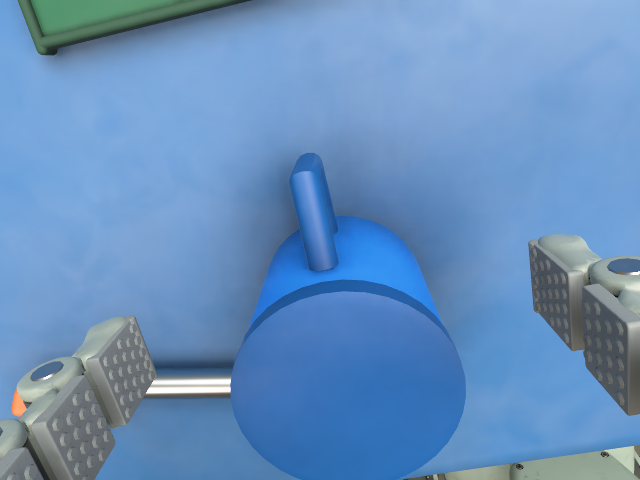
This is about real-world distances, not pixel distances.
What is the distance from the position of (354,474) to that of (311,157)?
10.7cm

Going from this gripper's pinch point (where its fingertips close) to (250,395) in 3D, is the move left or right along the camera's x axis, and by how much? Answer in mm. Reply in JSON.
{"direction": "left", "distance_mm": 25}

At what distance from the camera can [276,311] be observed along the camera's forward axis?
0.143 meters

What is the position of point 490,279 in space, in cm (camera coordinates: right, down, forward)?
(7.5, 1.7, 21.8)

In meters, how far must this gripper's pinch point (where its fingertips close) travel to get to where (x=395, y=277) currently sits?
0.025

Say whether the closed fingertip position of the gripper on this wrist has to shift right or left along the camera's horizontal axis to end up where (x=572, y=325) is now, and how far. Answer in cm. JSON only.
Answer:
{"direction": "right", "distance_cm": 5.8}

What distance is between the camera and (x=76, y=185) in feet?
0.686

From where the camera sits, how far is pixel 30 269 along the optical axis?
223mm

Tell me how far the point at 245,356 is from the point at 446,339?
0.194 ft

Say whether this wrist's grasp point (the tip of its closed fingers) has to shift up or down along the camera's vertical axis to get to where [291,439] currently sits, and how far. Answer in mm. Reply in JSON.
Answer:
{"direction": "down", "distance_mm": 42}

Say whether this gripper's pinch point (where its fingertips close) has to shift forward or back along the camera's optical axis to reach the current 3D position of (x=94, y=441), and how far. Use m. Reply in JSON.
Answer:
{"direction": "back", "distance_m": 0.028}

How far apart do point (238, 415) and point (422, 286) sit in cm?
7.5

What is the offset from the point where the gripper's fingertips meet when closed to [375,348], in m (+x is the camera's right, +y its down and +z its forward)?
(0.013, 0.010, -0.004)

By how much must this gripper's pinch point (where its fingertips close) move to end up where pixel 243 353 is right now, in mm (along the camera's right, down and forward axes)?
(-26, 12, -1)

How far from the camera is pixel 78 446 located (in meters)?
0.114

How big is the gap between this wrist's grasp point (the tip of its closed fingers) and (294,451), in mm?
49

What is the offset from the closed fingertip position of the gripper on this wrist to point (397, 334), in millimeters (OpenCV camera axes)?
(19, 6, -6)

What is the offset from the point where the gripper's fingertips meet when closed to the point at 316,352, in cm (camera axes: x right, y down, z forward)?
(-0.4, 1.2, -0.3)

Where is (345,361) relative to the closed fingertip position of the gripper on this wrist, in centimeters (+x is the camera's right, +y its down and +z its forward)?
(0.4, 1.5, -0.2)

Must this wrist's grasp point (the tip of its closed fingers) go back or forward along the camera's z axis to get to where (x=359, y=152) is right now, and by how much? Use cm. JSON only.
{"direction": "forward", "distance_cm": 5.3}
